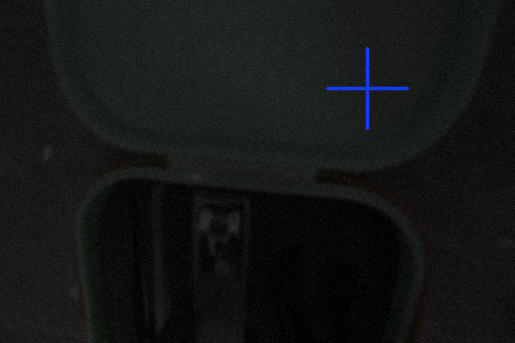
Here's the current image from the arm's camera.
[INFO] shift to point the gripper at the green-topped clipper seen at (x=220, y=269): 0.6 cm left, 2.5 cm up
